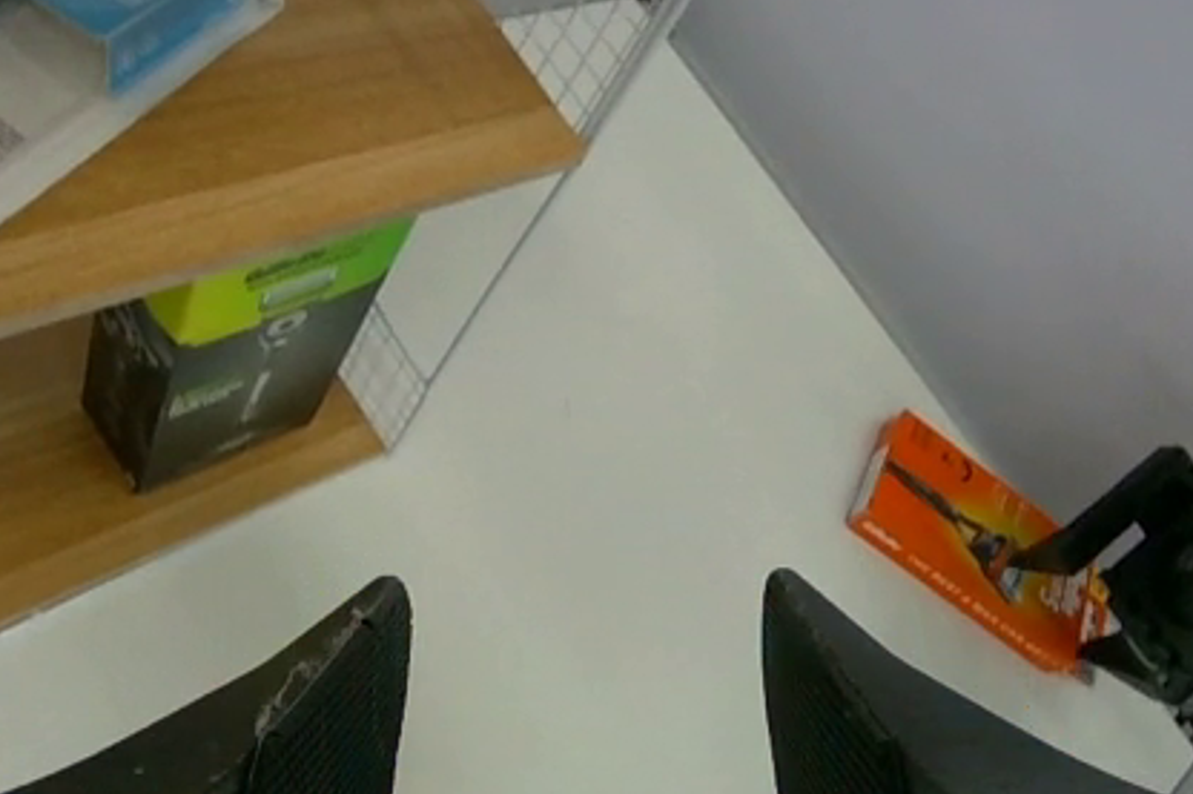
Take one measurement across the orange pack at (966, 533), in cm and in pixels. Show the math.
Real size: about 19.3 cm
Edge pixels: (872, 463), (1097, 632)
Size in pixels = sqrt((1097 - 872)^2 + (632 - 463)^2) = 281 px
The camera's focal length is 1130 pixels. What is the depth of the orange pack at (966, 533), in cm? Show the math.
Distance = focal length * real size / size in pixels = 1130 * 19.3 / 281 = 77.6 cm
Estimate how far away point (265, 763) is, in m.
0.085
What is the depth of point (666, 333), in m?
0.733
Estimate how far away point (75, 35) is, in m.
0.324
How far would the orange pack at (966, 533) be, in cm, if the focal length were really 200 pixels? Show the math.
Distance = focal length * real size / size in pixels = 200 * 19.3 / 281 = 13.7 cm
